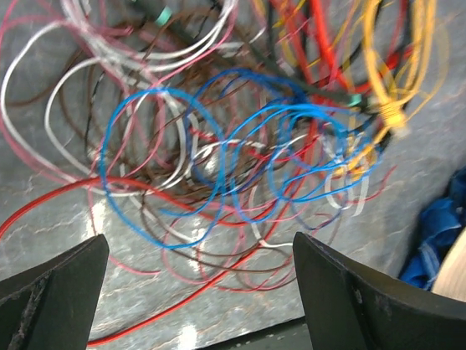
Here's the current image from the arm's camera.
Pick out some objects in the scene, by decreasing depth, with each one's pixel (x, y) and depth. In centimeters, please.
blue cloth: [442, 222]; 45.0 cm
white wire: [366, 180]; 38.0 cm
yellow wire bundle: [408, 81]; 36.3 cm
white wire: [324, 141]; 31.1 cm
white wire: [254, 227]; 29.0 cm
pink wire: [241, 238]; 28.8 cm
red cable: [326, 53]; 25.5 cm

